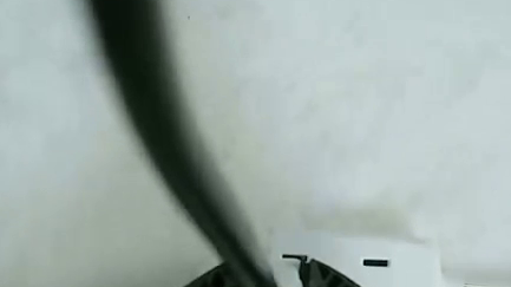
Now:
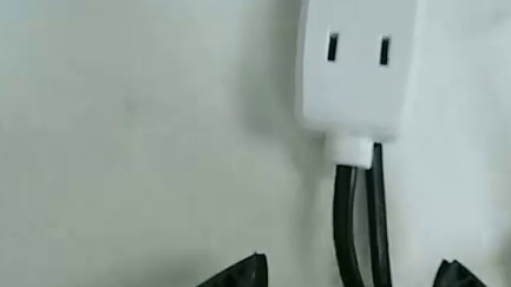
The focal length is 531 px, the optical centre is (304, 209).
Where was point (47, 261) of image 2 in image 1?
[410, 163]
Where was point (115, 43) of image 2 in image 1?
[466, 14]
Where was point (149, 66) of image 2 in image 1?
[491, 33]
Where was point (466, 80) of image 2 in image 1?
out of view
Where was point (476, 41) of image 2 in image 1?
out of view
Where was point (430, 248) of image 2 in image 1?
out of view
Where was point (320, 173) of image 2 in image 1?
out of view
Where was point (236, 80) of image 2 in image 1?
out of view
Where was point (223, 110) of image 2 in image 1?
out of view
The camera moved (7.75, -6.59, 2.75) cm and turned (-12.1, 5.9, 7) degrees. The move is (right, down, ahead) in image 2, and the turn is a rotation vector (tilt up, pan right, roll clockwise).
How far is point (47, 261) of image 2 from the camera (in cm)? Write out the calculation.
Match in image 1: (410, 163)
Lens distortion: small
Corrected for the turn = (410, 163) rotated by (12.1, -5.9, -7) degrees = (344, 38)
Parallax in x = 344 - 47 = 297 px
Pixels from centre = 344 - 304 = 40 px
Depth = (focal length × move right - pixels from centre × move ahead) / parallax = (531 × 7.75 - 40 × 2.75) / 297 = (4115.25 - 110) / 297 = 4005.25 / 297 = 13.5 cm
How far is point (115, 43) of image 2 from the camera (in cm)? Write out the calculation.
Match in image 1: (466, 14)
Lens distortion: small
Corrected for the turn = (466, 14) rotated by (12.1, -5.9, -7) degrees = (388, -136)
Parallax in x = 388 - 115 = 273 px
Pixels from centre = 388 - 304 = 84 px
Depth = (focal length × move right - pixels from centre × move ahead) / parallax = (531 × 7.75 - 84 × 2.75) / 273 = (4115.25 - 231) / 273 = 3884.25 / 273 = 14.2 cm
